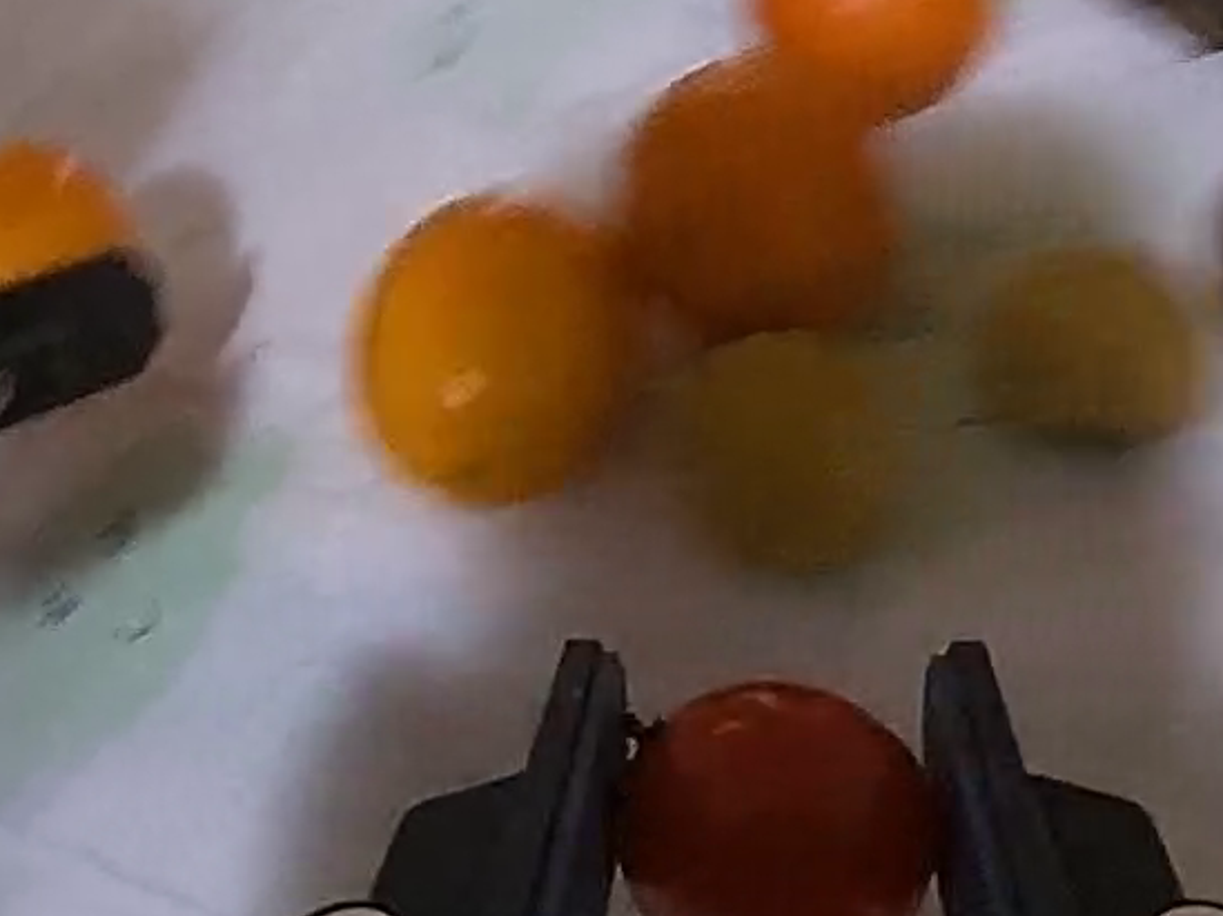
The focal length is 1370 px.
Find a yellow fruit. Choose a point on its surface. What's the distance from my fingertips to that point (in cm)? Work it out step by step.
Where the fingertips would meet: at (772, 717), depth ≈ 12.9 cm
Yellow fruit: at (500, 317), depth ≈ 16.5 cm
Forward = object depth − fingertip depth = 16.5 − 12.9 = 3.6 cm
Right of the fingertips ≈ -3.3 cm
Down from the fingertips ≈ -3.9 cm
Total distance = √(forward² + right² + down²) = √(3.6² + (-3.3)² + (-3.9)²) = 6.2 cm
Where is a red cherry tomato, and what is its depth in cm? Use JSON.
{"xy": [771, 830], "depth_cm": 10.4}
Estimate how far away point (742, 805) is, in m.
0.104
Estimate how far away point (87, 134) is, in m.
0.276
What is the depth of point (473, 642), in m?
0.169
